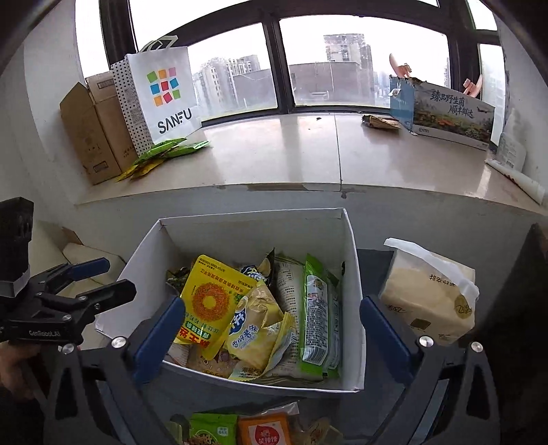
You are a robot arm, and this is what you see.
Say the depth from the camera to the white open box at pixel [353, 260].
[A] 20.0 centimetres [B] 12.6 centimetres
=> A
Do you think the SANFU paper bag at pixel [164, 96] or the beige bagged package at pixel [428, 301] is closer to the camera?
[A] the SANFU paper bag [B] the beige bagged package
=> B
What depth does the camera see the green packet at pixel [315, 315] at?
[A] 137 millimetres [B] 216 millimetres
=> B
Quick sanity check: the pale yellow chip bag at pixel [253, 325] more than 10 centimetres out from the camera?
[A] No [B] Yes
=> B
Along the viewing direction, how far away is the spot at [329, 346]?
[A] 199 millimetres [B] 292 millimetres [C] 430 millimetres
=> A
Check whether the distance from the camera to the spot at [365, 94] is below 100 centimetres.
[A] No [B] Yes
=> B
